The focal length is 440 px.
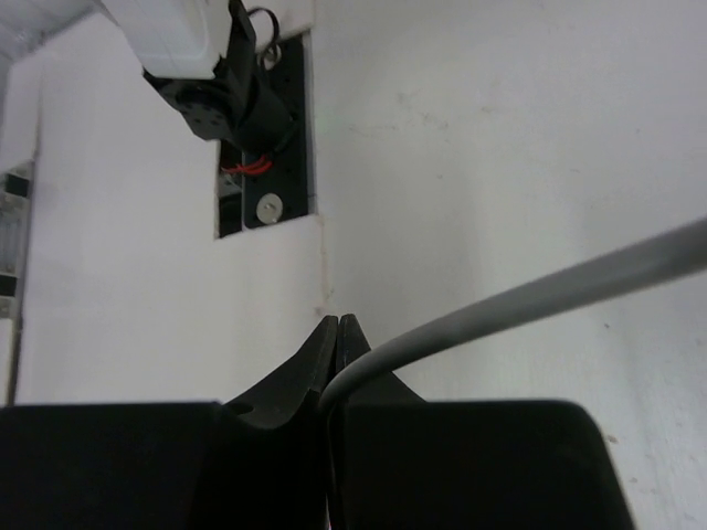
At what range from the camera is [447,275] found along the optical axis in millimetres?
336

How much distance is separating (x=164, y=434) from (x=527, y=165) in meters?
0.335

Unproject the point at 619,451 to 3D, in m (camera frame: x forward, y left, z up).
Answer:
(0.266, -0.163, -0.113)

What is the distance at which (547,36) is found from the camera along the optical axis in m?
0.332

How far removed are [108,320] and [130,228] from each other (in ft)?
0.372

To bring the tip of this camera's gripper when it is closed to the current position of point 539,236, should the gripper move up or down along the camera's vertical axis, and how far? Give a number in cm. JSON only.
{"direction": "up", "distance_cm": 4.2}

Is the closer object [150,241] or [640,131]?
[640,131]

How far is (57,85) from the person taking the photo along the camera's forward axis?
0.670 meters

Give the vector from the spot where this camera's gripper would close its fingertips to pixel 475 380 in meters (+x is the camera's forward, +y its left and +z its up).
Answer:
(0.164, -0.091, -0.061)

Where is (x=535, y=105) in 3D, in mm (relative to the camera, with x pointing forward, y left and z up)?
(328, -136, 123)

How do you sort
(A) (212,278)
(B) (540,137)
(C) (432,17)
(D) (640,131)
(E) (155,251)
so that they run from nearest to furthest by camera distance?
(D) (640,131), (B) (540,137), (C) (432,17), (A) (212,278), (E) (155,251)

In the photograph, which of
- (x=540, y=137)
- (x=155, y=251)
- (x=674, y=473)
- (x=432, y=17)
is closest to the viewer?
(x=674, y=473)

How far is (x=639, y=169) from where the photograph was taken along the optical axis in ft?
0.945

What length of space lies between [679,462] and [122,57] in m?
0.743

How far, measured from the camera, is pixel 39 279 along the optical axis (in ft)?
1.974

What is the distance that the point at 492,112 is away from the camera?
0.342 metres

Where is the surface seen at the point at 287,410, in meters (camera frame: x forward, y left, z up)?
(0.073, 0.011, -0.024)

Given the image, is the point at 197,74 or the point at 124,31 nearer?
the point at 124,31

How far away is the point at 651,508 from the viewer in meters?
0.255

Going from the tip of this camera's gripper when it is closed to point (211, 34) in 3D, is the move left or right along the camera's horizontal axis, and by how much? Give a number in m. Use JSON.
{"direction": "left", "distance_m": 0.089}

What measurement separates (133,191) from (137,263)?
0.096 metres

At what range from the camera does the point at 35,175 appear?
65.6 centimetres

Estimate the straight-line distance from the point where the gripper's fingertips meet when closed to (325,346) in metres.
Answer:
0.037

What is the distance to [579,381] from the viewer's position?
0.283 metres

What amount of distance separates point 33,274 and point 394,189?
55.0 cm

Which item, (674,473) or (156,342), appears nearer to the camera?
(674,473)
